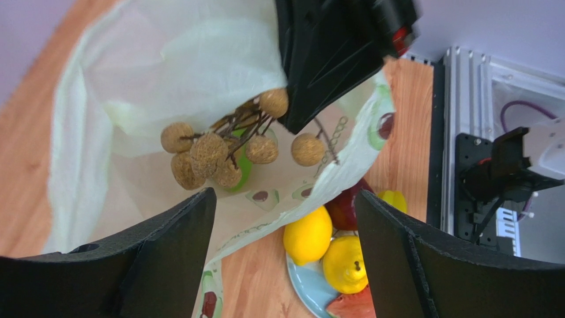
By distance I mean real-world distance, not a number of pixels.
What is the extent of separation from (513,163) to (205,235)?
431mm

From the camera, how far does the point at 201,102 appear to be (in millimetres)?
202

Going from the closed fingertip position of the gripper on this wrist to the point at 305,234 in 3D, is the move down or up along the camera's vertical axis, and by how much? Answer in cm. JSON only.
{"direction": "down", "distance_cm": 7.6}

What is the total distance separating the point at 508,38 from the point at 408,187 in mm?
394

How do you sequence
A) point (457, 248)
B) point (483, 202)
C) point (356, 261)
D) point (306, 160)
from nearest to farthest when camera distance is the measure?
point (457, 248) < point (306, 160) < point (356, 261) < point (483, 202)

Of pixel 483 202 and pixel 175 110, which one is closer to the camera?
pixel 175 110

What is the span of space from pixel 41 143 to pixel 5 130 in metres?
0.06

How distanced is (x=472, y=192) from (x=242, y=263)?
1.302ft

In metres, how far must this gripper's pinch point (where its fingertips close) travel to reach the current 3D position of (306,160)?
0.06

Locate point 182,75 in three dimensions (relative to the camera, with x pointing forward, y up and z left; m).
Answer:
(0.210, 0.063, 0.076)

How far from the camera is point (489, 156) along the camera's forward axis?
1.717 ft

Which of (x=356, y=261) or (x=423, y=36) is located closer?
(x=356, y=261)

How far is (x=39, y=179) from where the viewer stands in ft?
1.36

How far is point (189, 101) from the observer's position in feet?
0.68

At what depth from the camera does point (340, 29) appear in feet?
0.56

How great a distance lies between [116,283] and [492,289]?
7.6 centimetres

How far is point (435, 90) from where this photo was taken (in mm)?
589

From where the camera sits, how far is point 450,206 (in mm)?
488

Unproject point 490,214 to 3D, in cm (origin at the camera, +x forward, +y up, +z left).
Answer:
(47.9, -9.0, -34.5)

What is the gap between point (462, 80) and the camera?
0.59 meters

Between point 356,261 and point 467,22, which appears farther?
point 467,22

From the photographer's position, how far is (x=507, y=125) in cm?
56.6

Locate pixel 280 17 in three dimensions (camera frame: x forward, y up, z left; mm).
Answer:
(176, 89, 4)

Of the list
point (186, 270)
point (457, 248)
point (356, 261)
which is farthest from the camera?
point (356, 261)

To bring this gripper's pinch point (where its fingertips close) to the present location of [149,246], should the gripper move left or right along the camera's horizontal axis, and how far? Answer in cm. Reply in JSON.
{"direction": "left", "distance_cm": 3.7}

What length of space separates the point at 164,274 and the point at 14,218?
0.46 m

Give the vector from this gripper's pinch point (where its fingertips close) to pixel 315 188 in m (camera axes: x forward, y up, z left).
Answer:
(0.064, -0.001, -0.022)
